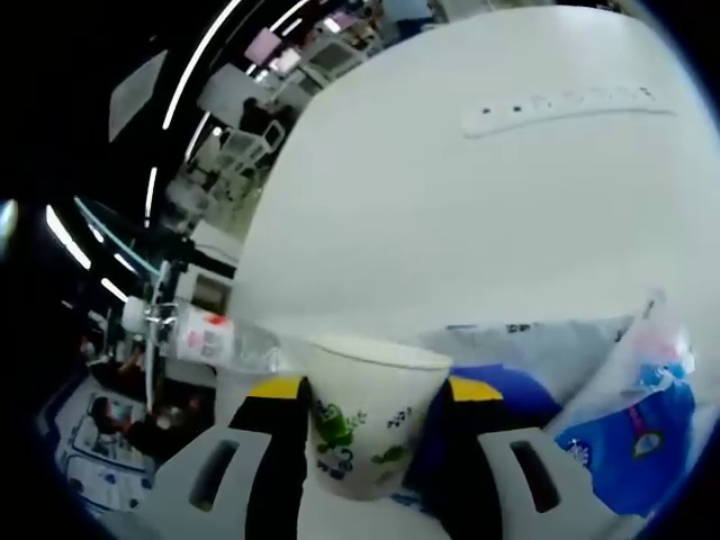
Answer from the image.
(1) Find which of pixel (267, 451) and pixel (284, 135) lies farther from the camera.
Solution: pixel (284, 135)
(2) Work out how far pixel (491, 332) is from the camera's viewpoint. (in cm) No need to be exact.
Solution: 12 centimeters
(3) Measure pixel (429, 260) to pixel (491, 332), straight line. (in cm) No need to be exact.
Solution: 7 centimeters
(4) Find the distance between pixel (497, 196) and pixel (284, 135). (in cm) No need to be exact.
Solution: 295 centimeters
(5) is pixel (280, 137) more distant from the lens than pixel (429, 260)
Solution: yes
(6) If I'm looking through this camera, how far away is pixel (502, 279), in cm? No need to be exact.
Solution: 14 centimeters
(7) Distance of pixel (497, 196) from camera < 6 centimeters?
Solution: no
